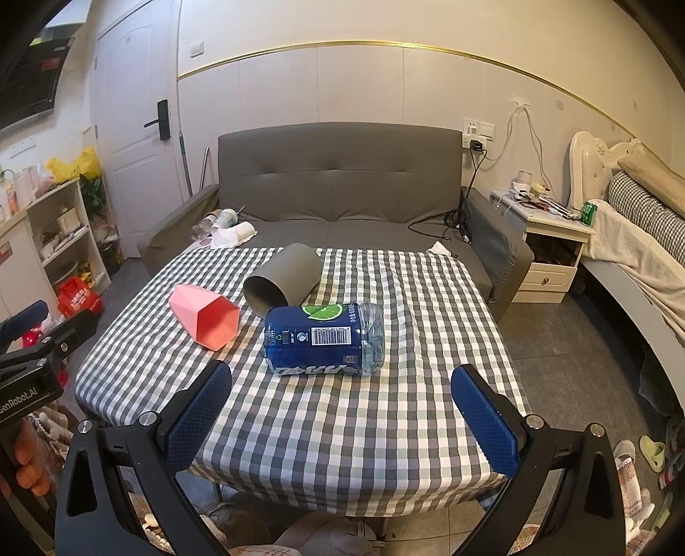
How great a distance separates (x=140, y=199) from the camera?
131.5 centimetres

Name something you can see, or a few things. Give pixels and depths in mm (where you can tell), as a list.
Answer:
- blue jar (323, 340): 224 mm
- bed (650, 243)
- nightstand (552, 252): 1043 mm

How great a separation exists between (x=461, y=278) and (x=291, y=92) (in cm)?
114.3

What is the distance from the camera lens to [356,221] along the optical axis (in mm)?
1125

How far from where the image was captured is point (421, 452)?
0.609ft

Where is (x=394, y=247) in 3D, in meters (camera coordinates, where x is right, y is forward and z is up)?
(0.188, 0.921, 0.141)

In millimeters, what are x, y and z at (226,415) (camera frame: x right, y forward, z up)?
(-111, 214, -124)

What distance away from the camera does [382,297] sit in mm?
368

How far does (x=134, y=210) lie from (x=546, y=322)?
257.2cm

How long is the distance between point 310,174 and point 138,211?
1289mm

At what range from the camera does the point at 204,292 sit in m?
0.28

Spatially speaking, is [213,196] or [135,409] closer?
[135,409]

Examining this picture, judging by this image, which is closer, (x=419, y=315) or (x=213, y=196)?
(x=419, y=315)

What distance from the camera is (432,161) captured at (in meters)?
1.00

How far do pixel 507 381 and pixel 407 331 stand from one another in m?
0.14

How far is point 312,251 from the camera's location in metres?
0.36

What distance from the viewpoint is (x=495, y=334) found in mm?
296
